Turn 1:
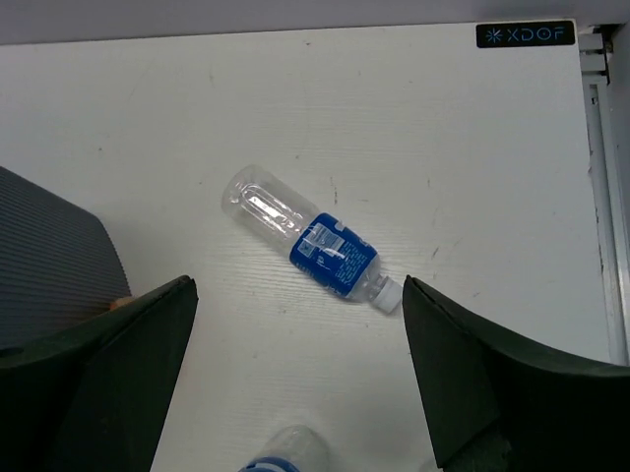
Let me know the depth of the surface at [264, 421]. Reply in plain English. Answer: In this image, the depth of the surface at [264, 421] is roughly 40.5 cm.
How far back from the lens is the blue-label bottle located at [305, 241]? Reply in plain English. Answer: The range from the camera to the blue-label bottle located at [305, 241] is 37.8 cm.
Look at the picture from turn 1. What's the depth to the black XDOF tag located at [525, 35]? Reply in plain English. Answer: The black XDOF tag located at [525, 35] is at a depth of 45.7 cm.
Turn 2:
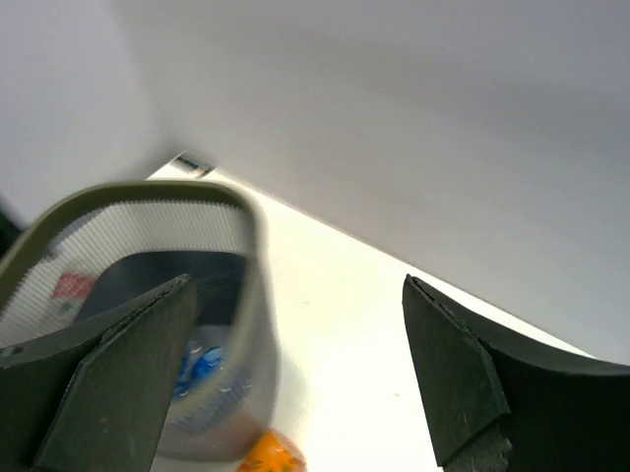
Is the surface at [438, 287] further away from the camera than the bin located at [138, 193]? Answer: Yes.
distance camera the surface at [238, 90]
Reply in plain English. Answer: The camera sees the surface at [238, 90] at a depth of 66.9 cm.
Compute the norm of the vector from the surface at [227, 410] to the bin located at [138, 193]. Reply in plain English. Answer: In the real scene, the surface at [227, 410] and the bin located at [138, 193] are separated by 25.4 cm, point to point.
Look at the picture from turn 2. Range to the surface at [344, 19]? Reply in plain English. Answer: The z-distance from the camera to the surface at [344, 19] is 46.5 cm.
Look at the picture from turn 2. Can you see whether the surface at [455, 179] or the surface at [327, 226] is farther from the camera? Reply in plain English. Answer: Looking at the surface at [455, 179] and the surface at [327, 226], the one further back is the surface at [327, 226].
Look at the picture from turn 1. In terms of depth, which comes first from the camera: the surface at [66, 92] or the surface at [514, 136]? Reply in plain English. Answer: Of the two, the surface at [66, 92] and the surface at [514, 136], the one nearest the camera is the surface at [514, 136].
